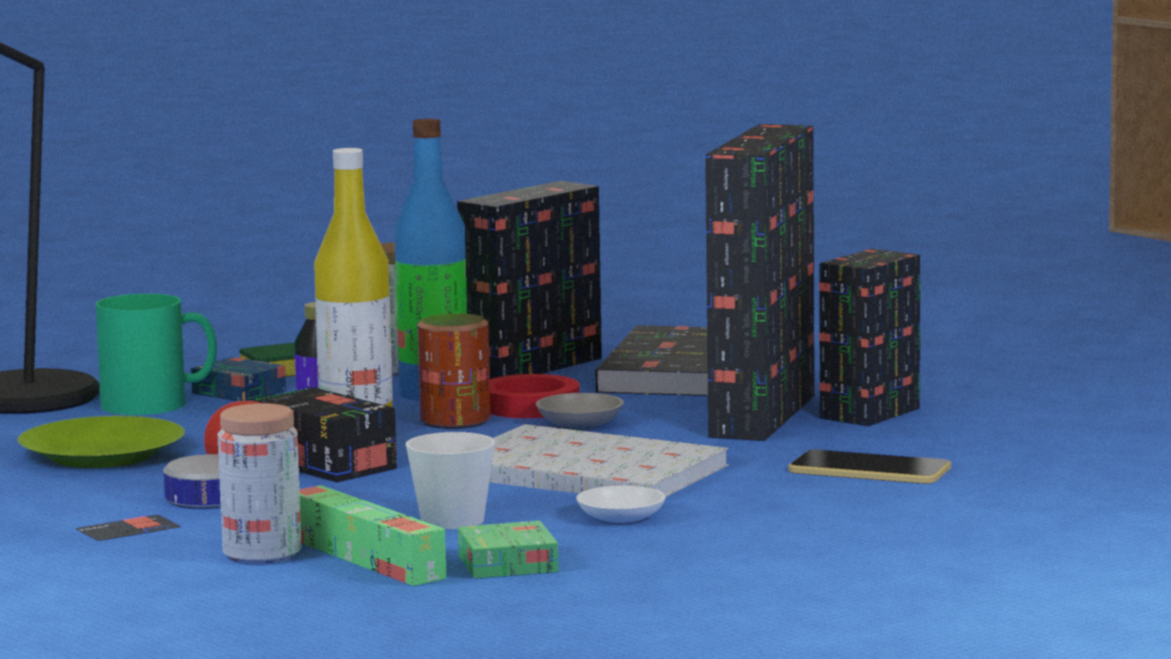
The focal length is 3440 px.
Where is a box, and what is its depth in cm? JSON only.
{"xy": [759, 280], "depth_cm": 348.7}
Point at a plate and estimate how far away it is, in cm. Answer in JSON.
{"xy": [101, 440], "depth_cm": 355.7}
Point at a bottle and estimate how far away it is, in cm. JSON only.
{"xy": [426, 253], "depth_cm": 369.0}
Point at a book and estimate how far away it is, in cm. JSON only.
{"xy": [598, 460], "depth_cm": 338.4}
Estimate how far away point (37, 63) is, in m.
3.732
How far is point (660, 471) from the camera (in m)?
3.338
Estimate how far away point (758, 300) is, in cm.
349.2
